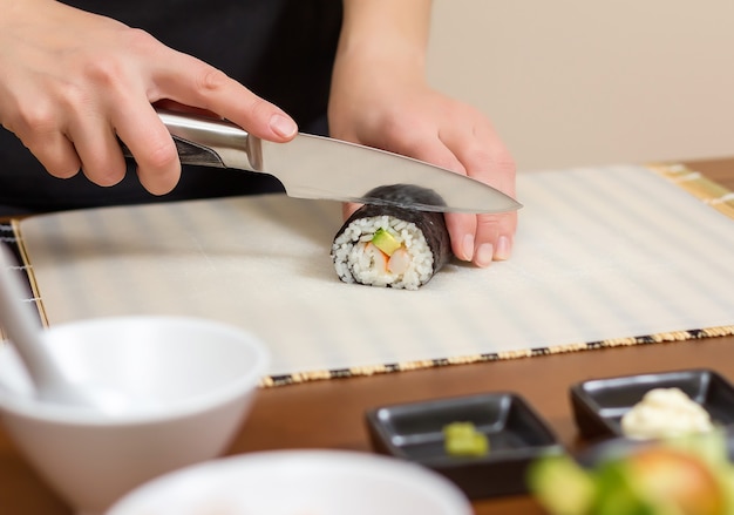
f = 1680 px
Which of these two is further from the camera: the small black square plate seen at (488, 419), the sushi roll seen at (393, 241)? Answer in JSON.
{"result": "sushi roll"}
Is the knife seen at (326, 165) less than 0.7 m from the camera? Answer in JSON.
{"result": false}
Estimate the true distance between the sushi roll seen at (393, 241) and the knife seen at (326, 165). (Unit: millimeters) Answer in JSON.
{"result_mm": 58}
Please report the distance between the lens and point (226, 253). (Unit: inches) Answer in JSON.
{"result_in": 38.3}
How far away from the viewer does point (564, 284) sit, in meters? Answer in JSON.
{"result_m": 0.923}
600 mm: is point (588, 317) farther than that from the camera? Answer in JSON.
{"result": true}
